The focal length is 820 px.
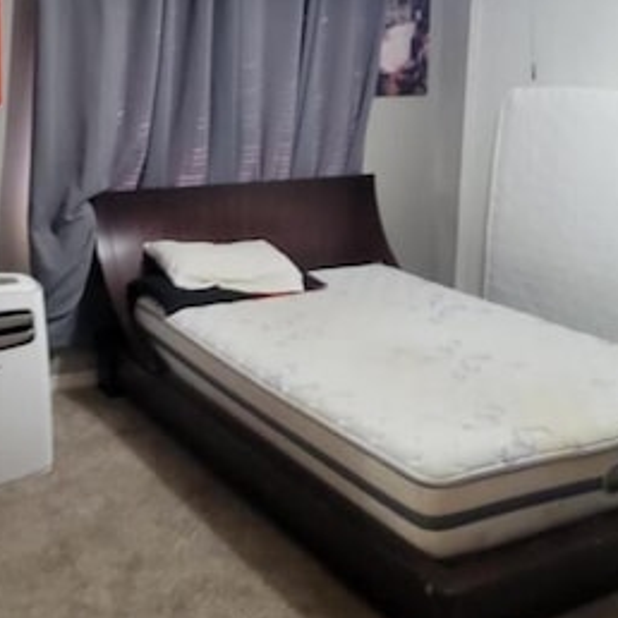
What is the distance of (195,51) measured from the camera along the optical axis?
361cm

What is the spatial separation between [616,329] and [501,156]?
0.96m

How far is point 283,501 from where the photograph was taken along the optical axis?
265 centimetres

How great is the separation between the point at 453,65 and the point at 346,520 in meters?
2.95

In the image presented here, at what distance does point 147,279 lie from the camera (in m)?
3.57

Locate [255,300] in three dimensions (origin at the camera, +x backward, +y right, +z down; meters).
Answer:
(-3.49, -0.24, -0.05)

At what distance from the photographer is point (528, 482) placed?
2332 mm

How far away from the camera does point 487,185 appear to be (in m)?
4.45

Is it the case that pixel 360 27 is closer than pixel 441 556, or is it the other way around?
pixel 441 556

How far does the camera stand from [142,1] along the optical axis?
133 inches

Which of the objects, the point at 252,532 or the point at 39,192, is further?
the point at 39,192

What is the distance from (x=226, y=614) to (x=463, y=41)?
326 cm

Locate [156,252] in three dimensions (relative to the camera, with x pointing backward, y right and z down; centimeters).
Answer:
(-358, -68, -26)

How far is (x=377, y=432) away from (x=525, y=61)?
8.34 feet

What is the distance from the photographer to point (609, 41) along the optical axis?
3730 mm

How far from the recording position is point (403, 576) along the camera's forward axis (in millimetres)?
2223

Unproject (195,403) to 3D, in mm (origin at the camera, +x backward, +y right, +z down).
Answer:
(-3111, -438, 338)

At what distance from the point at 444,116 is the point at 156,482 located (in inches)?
107

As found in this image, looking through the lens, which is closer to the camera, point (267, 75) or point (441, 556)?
point (441, 556)

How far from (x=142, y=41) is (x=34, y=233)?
97cm

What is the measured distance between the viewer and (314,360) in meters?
2.85

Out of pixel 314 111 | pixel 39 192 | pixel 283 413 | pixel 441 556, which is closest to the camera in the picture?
pixel 441 556

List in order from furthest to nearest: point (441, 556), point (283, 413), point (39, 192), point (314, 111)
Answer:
1. point (314, 111)
2. point (39, 192)
3. point (283, 413)
4. point (441, 556)
